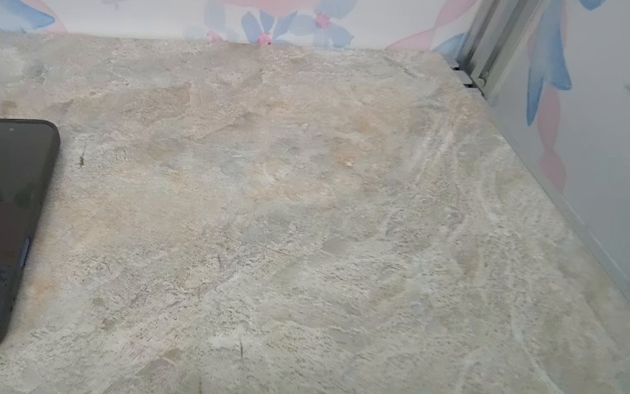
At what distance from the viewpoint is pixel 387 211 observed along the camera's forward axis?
0.28m

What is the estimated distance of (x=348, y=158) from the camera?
310mm

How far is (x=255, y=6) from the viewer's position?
414 mm

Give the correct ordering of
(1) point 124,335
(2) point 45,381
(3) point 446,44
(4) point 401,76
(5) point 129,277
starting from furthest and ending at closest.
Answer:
(3) point 446,44 > (4) point 401,76 > (5) point 129,277 > (1) point 124,335 > (2) point 45,381

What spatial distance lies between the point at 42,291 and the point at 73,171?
0.275 ft

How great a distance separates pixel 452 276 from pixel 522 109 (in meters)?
0.26

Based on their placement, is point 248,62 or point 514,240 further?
point 248,62

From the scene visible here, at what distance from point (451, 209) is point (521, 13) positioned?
0.24 meters

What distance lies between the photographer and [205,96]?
0.33 meters

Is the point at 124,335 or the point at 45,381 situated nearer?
the point at 45,381

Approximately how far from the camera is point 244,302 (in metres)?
0.21

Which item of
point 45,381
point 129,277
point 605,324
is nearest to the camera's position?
point 45,381

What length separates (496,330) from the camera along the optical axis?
238 millimetres

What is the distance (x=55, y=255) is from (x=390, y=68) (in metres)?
0.32

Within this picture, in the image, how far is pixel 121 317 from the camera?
18.7cm

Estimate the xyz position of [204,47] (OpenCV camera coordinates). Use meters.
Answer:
(-0.099, -0.122, 0.376)

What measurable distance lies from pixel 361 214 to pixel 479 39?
0.28 m

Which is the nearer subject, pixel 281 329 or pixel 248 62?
pixel 281 329

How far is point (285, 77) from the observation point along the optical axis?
0.37 metres

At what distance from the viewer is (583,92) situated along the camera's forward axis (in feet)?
1.31

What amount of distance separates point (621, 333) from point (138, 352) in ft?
0.81

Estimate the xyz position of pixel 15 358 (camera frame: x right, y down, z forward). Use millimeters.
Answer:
(-130, 66, 161)

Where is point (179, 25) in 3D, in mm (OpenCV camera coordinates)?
(-131, -152, 405)
